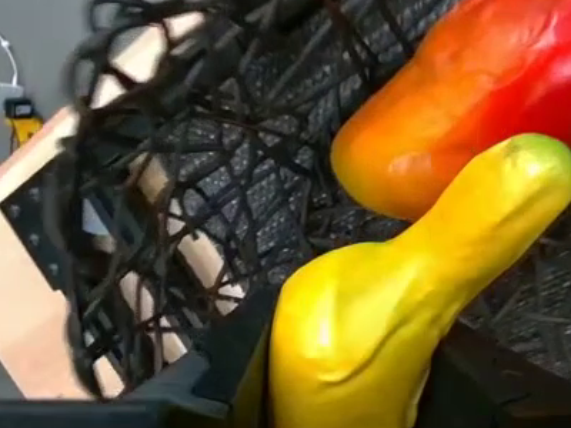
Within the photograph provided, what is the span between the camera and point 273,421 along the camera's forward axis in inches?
3.24

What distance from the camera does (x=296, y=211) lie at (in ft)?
0.741

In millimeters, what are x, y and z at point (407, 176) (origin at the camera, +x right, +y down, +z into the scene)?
(45, -14, 170)

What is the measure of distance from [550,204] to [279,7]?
147 millimetres

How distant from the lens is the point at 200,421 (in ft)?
0.150

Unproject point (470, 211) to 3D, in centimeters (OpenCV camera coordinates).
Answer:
(3.0, 0.0, 7.5)

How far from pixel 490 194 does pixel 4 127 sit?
4.968 ft

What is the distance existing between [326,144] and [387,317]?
0.491ft

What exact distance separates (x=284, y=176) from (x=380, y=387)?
0.514ft

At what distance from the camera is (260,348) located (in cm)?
7.6

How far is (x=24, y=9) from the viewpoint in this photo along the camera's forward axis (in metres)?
1.215

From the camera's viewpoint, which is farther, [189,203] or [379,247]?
[189,203]

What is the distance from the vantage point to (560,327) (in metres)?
0.205

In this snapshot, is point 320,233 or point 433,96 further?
point 320,233

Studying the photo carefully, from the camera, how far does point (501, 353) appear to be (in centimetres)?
7.1

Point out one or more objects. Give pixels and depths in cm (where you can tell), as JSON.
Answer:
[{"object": "basket", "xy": [166, 241]}, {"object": "red-orange fruit", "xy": [523, 77], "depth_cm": 14.9}]

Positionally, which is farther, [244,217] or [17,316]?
[17,316]

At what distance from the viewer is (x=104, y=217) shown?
23.5 centimetres
